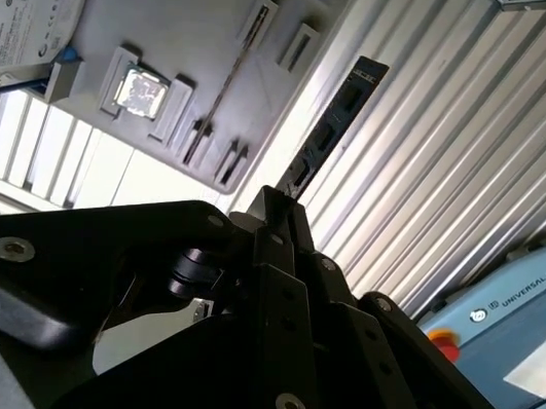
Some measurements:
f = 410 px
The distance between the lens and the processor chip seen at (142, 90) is 32.5cm.
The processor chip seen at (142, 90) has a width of 3.3cm.
